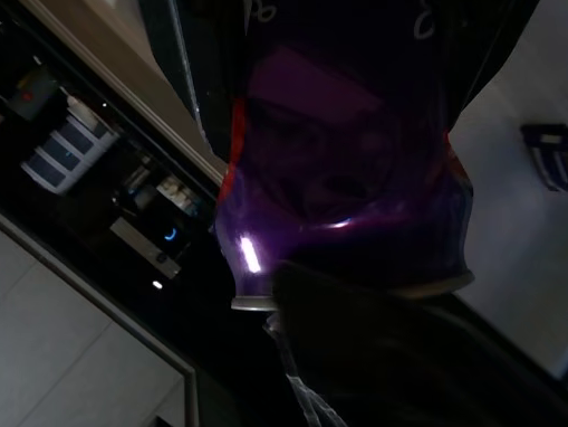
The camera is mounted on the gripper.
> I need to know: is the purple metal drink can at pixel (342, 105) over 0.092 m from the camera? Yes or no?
no
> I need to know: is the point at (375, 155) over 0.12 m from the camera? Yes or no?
no
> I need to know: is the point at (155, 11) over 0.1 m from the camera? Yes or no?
no
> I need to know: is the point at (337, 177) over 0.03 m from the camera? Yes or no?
yes
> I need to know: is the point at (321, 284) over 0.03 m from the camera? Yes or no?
yes
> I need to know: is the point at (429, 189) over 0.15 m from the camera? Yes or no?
no
